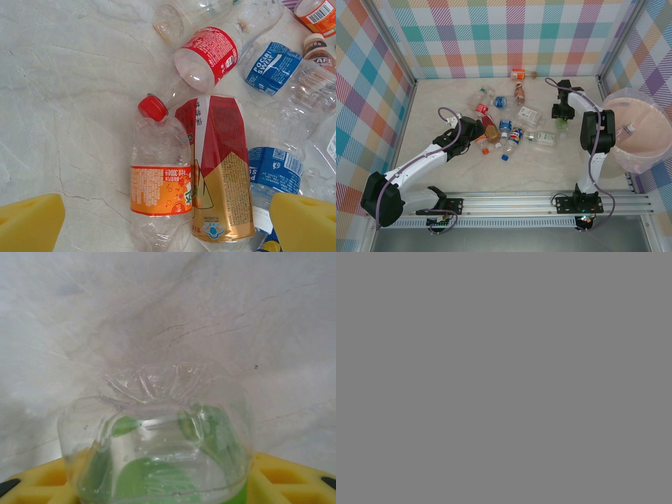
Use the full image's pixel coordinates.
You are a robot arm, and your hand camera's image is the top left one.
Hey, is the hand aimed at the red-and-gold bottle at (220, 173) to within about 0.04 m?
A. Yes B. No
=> B
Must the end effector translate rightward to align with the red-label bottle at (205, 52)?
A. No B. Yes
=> B
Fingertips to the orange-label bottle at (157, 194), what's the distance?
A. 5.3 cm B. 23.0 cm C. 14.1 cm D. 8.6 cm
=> D
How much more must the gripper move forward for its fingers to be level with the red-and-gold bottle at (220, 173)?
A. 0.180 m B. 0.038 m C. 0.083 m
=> C
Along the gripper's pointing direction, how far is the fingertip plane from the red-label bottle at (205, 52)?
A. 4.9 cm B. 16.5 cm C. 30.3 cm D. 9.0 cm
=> B
